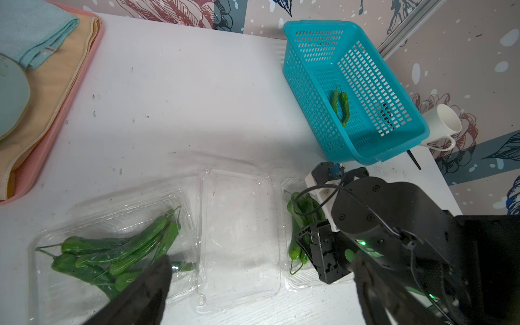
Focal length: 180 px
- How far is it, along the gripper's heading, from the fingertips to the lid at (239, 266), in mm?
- Roughly 136 mm
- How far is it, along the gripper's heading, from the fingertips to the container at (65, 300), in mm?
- Roughly 72 mm
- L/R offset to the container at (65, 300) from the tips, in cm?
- Left: 25.2 cm
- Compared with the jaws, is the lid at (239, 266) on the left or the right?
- Left
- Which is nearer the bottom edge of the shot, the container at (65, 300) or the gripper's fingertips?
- The container at (65, 300)
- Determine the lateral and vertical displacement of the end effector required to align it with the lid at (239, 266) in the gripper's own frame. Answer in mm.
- Left: 33 mm / down: 203 mm
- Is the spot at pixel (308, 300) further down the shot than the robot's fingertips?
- Yes
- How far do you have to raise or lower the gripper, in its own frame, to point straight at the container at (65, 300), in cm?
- Down: 17.4 cm
